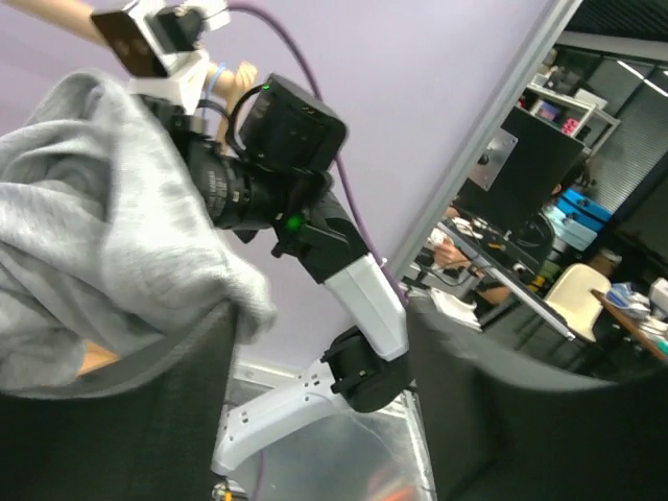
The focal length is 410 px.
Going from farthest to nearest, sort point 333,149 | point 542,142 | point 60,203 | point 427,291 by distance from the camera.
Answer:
point 427,291
point 542,142
point 333,149
point 60,203

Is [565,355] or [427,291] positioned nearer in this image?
[427,291]

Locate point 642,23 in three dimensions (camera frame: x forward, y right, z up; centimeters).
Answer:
(421.8, 319.2, 238.0)

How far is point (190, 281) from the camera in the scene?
17.7 centimetres

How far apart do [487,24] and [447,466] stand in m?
0.647

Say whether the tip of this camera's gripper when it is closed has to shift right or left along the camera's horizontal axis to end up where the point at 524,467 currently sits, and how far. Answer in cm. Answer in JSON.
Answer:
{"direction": "right", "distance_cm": 3.4}

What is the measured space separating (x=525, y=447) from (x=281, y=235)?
27.9 cm

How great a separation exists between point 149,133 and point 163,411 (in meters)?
0.170

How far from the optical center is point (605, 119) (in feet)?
14.505

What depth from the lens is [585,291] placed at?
3191 mm

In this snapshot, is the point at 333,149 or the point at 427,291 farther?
the point at 427,291

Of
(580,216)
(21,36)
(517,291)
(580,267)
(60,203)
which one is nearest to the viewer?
(60,203)

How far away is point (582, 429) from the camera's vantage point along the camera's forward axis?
51 mm

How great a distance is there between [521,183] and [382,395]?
495 mm

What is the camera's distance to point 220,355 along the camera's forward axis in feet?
0.399

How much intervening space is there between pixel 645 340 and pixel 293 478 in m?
2.392

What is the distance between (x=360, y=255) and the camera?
366mm

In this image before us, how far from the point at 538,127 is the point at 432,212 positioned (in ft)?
0.803

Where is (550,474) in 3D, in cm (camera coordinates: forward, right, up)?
(6.0, 3.2, -3.3)

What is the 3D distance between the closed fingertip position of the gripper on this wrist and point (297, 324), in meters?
0.712

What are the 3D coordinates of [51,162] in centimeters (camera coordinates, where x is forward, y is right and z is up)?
(21.0, -14.7, 4.7)

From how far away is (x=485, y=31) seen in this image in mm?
590

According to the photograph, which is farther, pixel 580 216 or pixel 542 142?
pixel 580 216

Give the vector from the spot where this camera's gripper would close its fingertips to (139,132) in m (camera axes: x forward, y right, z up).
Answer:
(0.056, -0.096, 0.079)

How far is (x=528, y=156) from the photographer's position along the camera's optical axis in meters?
0.743

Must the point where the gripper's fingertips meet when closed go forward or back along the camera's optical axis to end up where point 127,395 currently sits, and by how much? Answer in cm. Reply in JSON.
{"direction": "back", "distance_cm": 8.4}

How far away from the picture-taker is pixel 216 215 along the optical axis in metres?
0.272
